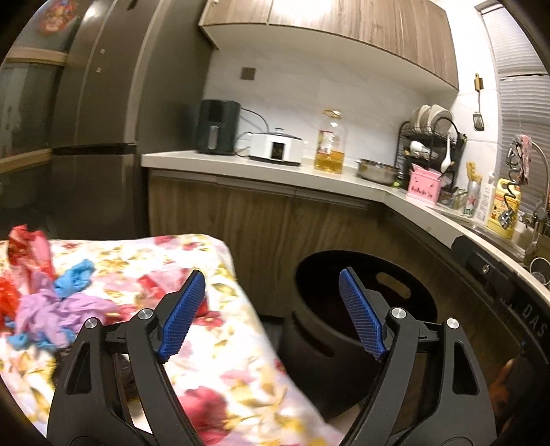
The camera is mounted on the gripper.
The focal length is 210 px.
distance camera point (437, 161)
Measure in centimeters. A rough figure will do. 80
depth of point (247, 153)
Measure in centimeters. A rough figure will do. 116
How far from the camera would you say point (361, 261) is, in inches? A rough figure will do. 14
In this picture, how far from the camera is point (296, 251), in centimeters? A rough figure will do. 83
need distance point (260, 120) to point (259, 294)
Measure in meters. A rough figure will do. 0.98
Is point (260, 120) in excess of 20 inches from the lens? yes
